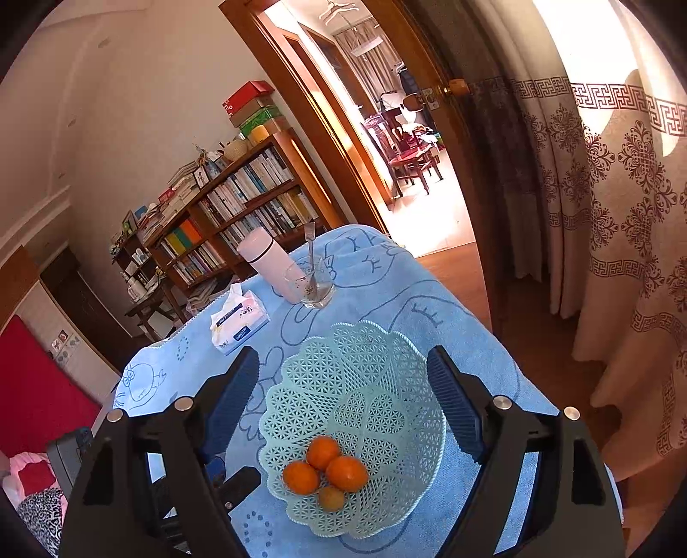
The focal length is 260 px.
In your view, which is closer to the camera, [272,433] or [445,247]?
[272,433]

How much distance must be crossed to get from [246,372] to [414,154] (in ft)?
9.290

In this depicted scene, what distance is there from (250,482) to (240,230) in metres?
1.645

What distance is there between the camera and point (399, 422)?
0.243m

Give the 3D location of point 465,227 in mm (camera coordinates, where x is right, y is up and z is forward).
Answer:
(923, 396, 1770)

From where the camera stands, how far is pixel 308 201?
4.512 feet

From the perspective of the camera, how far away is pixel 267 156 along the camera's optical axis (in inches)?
48.97

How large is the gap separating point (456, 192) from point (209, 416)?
8.520 feet

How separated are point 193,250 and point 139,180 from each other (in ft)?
2.810

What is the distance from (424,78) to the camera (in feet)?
1.533

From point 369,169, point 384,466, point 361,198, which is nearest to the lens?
point 384,466

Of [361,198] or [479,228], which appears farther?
[361,198]

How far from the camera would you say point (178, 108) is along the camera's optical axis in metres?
1.216

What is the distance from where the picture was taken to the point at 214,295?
203.6 centimetres

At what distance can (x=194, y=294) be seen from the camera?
2.094 meters

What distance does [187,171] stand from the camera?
4.449 feet

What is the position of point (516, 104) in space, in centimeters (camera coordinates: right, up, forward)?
(58.2, 58.3, 57.8)

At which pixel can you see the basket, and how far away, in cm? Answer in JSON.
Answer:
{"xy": [387, 365], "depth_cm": 28.0}
